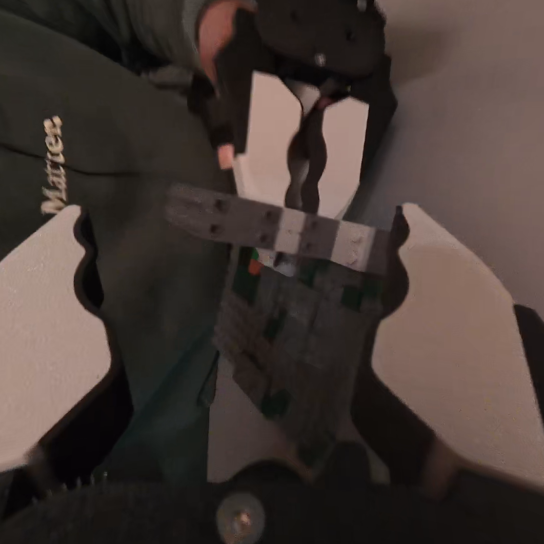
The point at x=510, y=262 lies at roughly 20.8 cm from the camera.
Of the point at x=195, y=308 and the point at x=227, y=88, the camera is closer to the point at x=227, y=88.
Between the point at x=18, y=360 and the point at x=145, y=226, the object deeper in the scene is the point at x=145, y=226.
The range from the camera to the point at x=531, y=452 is 6.7 cm.
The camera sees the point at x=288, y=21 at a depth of 19.1 cm.
